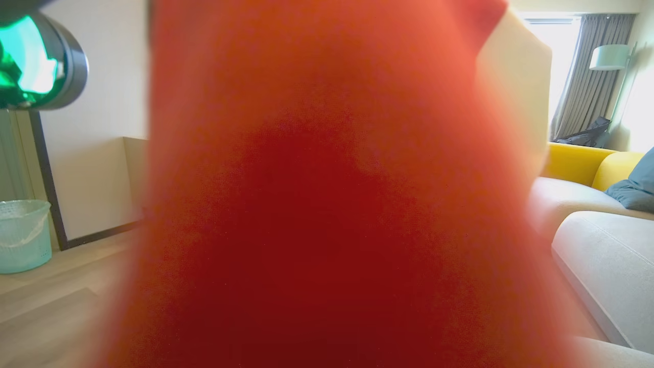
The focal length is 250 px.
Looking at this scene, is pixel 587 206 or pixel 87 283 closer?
pixel 87 283

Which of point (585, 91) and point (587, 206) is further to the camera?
point (585, 91)

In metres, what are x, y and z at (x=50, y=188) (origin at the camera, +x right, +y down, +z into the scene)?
(-1.230, 0.028, 1.068)

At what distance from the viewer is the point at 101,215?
1224 mm

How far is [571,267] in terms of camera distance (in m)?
1.058

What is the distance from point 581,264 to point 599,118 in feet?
7.225

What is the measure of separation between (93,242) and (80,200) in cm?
22.3

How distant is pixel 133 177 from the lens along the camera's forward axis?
1.281m

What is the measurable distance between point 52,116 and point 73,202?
39.1 cm

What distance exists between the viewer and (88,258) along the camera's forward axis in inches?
42.58

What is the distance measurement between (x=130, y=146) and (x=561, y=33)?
384.6 centimetres

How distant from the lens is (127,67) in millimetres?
1184

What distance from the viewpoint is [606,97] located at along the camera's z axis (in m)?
2.295

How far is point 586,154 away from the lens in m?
1.853

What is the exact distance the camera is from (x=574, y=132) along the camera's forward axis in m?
2.475

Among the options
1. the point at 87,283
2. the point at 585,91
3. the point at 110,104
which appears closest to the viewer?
the point at 87,283

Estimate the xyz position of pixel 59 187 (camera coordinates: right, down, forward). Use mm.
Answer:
(-1200, 21, 1083)
